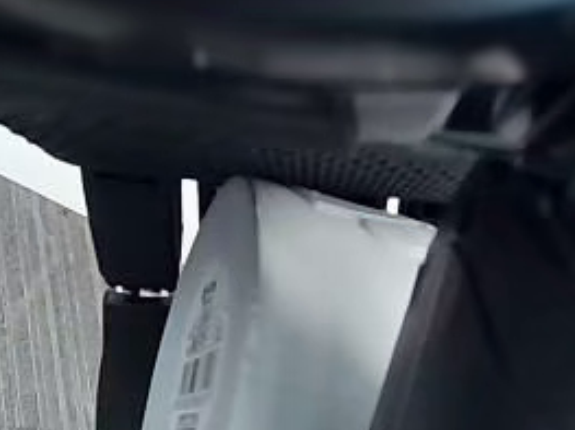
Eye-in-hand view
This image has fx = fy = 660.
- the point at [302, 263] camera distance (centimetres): 8.8
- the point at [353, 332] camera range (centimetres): 8.3
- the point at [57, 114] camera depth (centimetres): 6.8
